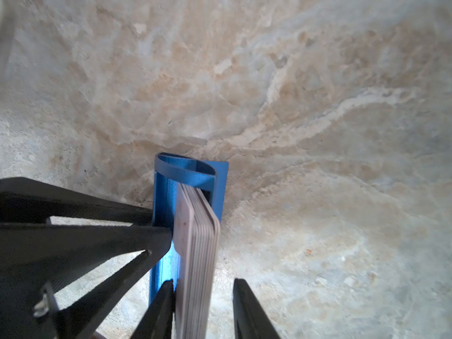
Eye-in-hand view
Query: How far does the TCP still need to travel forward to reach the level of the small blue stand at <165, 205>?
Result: 1.5 in
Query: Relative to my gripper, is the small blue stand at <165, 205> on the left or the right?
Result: left
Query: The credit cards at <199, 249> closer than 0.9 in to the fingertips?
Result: no
